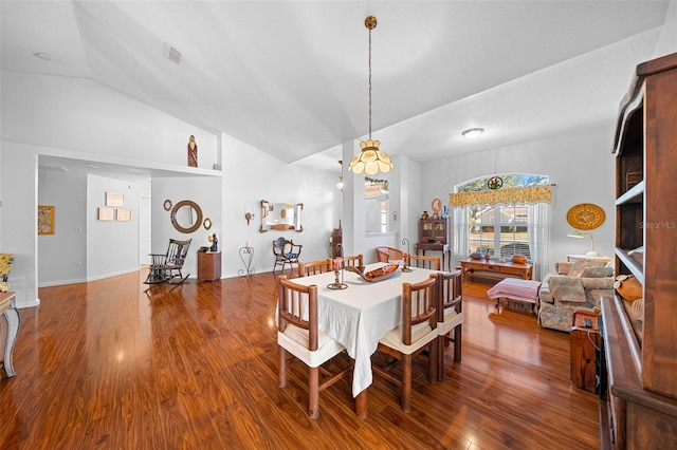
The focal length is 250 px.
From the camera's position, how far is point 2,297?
6.04ft

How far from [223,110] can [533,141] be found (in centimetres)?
597

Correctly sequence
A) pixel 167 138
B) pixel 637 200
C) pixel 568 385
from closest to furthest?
1. pixel 637 200
2. pixel 568 385
3. pixel 167 138

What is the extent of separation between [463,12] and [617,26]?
1.23m

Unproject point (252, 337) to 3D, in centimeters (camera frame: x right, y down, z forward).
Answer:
(-95, 124, 276)

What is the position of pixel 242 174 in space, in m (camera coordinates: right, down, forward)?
(-2.23, -1.17, 5.83)

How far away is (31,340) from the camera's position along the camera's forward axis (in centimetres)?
263

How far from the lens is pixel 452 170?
606 centimetres

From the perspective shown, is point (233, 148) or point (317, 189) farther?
point (317, 189)

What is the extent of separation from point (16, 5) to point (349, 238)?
190 inches

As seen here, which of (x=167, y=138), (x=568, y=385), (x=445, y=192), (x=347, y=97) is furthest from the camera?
(x=445, y=192)

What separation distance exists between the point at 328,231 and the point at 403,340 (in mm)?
6178

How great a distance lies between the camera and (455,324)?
7.10 ft

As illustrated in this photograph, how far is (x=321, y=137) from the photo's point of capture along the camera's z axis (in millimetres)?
4734

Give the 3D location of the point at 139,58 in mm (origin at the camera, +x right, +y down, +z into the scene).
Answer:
(-2802, -2341, 3525)

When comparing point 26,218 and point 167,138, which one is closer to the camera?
point 26,218

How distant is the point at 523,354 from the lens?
2377 mm

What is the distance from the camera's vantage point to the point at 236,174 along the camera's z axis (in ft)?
18.7

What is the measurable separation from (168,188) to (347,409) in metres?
5.66

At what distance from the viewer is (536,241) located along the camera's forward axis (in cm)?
501

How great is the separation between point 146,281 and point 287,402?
15.0ft

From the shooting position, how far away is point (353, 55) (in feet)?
8.64

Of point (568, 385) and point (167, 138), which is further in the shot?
point (167, 138)
